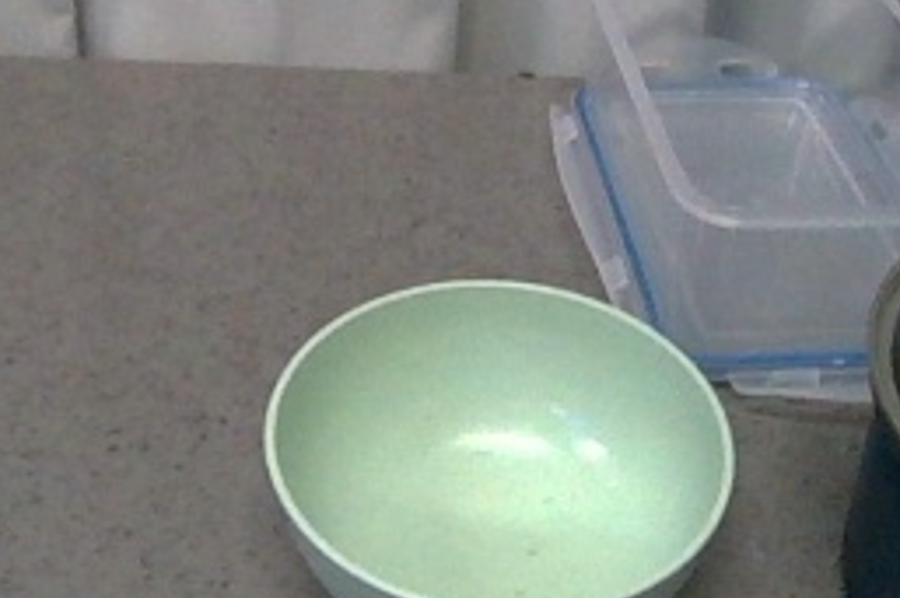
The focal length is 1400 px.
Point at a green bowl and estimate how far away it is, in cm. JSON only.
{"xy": [499, 456], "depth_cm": 45.9}
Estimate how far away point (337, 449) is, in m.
0.435
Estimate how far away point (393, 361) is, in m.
0.454
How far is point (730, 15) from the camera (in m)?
0.666
